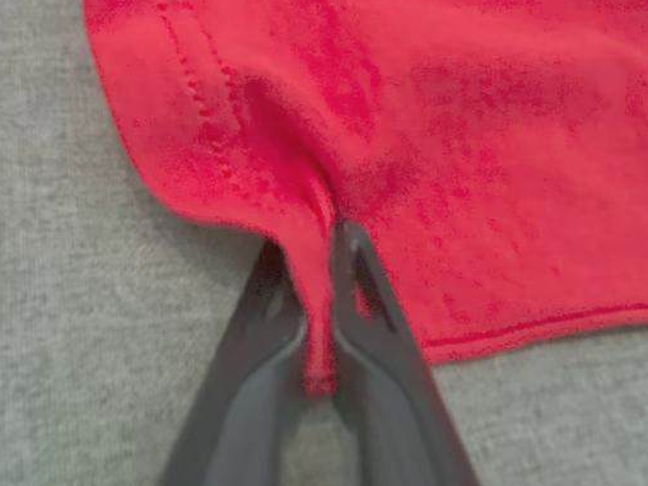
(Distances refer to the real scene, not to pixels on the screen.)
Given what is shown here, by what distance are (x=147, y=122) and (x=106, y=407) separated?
0.044 meters

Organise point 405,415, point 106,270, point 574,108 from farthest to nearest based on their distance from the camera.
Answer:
point 574,108, point 106,270, point 405,415

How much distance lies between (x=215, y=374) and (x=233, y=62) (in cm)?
5.2

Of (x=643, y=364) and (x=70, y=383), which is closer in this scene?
(x=70, y=383)

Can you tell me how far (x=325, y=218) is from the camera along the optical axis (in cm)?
10.0

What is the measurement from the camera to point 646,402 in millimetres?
102

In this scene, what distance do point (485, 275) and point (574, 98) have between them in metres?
0.041

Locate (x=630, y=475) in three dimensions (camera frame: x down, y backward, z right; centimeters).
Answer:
(3.5, -9.7, 4.6)

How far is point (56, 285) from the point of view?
0.089 m

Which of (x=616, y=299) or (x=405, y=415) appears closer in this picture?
(x=405, y=415)

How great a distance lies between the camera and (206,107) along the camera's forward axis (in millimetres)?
99

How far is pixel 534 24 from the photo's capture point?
125 mm

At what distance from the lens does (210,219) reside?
0.306 feet

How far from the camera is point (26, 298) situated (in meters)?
0.088

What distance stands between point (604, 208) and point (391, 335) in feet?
0.189

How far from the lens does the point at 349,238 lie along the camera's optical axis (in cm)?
9.7

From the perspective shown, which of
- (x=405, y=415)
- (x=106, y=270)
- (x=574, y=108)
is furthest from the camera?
(x=574, y=108)

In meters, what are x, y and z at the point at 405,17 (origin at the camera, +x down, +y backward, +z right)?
(-0.042, -0.114, 0.015)

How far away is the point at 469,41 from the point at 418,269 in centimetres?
4.4

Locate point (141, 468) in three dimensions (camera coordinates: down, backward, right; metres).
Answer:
(0.029, -0.082, -0.024)

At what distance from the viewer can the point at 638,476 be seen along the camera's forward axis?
0.318 feet

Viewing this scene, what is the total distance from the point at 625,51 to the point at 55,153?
0.110 m
